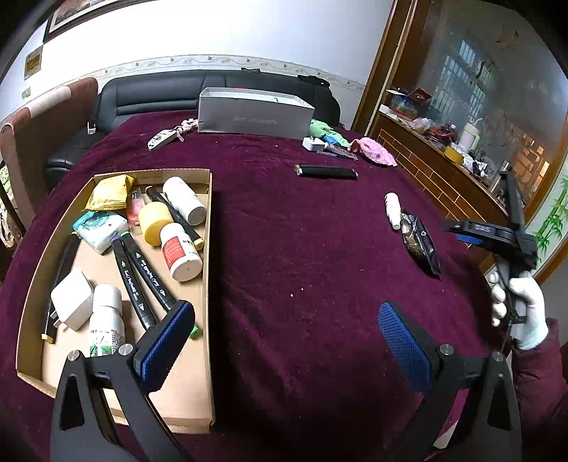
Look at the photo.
Q1. i need the depth for the spot at pixel x=354, y=324
A rough figure will do. Answer in a sentence.
A1. It's roughly 21 centimeters from the lens.

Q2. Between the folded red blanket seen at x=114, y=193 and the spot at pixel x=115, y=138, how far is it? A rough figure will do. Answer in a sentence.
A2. I don't see the folded red blanket anywhere in the frame.

Q3. Where in the image can you see a maroon tablecloth?
A3. x=302, y=249

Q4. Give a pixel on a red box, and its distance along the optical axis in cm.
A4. No red box in view, so I can't say.

